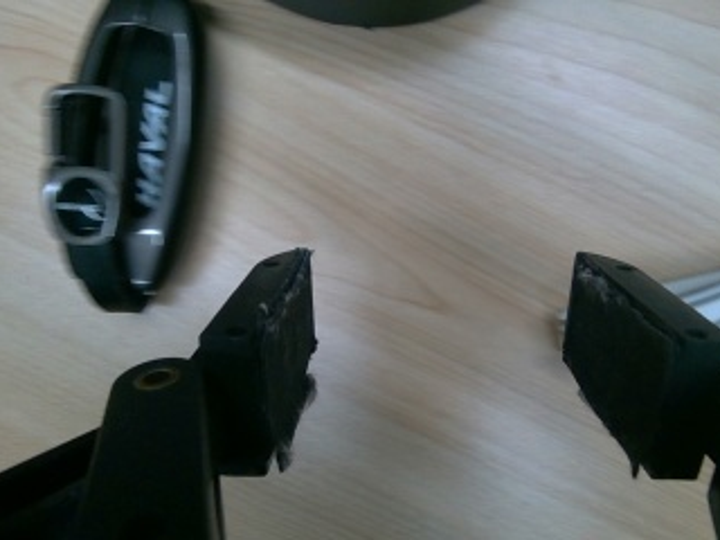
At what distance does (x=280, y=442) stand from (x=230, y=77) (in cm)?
12.2

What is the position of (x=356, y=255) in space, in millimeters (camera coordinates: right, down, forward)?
(-1, -5, 160)

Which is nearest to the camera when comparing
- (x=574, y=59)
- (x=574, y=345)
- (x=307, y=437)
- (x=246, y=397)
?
(x=246, y=397)

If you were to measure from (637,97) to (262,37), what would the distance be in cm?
11.9

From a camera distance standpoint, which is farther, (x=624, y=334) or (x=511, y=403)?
(x=511, y=403)

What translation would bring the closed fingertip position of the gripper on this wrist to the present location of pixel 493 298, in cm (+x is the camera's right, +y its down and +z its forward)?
(2.6, 0.3, 4.5)

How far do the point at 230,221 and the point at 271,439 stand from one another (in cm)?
10.2

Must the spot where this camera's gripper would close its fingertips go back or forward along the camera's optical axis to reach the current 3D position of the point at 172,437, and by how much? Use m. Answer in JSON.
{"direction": "back", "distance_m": 0.053}

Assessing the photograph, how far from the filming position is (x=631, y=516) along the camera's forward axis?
0.519 feet

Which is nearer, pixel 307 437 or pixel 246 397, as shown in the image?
pixel 246 397

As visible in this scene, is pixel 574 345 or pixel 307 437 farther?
pixel 307 437

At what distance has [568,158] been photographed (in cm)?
15.0

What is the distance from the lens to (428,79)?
152 millimetres

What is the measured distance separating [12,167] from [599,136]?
0.621 feet

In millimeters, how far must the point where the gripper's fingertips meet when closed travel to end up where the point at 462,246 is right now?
49

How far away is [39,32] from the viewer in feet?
0.53

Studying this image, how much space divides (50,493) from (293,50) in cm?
13.4

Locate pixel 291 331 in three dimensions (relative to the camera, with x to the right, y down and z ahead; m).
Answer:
(-0.012, 0.011, 0.088)

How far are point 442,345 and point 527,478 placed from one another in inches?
2.14

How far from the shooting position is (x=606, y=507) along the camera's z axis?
159mm

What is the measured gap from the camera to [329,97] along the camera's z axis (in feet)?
0.51

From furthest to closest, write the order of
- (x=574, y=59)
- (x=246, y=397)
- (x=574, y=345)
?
1. (x=574, y=59)
2. (x=574, y=345)
3. (x=246, y=397)

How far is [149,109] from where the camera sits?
0.482 ft

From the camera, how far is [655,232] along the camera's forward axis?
0.15 meters

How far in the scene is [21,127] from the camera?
166 mm

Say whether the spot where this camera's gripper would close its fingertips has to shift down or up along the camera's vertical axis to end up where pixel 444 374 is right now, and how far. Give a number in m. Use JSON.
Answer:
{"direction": "down", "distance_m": 0.028}

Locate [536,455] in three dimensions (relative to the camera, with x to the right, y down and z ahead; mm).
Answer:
(59, 62, 160)
